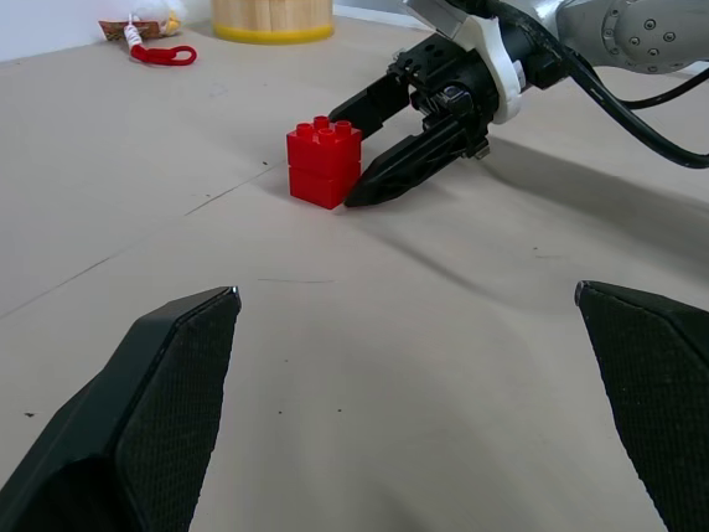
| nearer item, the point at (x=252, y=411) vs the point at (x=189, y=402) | The point at (x=189, y=402). |
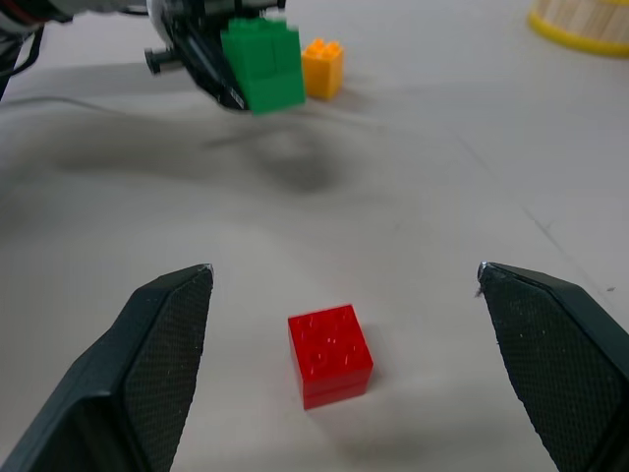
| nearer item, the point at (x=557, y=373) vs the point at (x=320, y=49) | The point at (x=557, y=373). |
